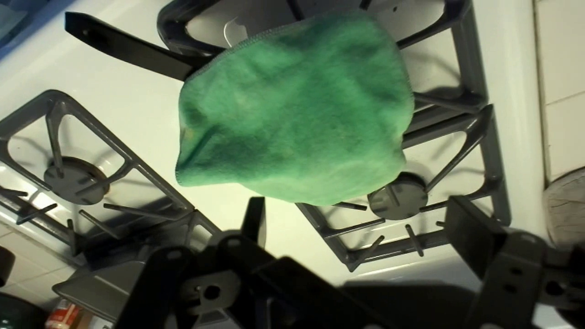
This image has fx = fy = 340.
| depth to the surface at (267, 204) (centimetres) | 49.7 |
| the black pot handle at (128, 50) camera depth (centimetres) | 25.4 |
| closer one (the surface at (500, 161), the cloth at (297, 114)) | cloth at (297, 114) |
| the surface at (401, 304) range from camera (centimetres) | 8.8 |
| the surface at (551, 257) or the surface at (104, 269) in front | surface at (551, 257) |
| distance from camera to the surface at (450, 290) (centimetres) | 9.2 |
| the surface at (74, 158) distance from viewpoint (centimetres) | 45.3 |
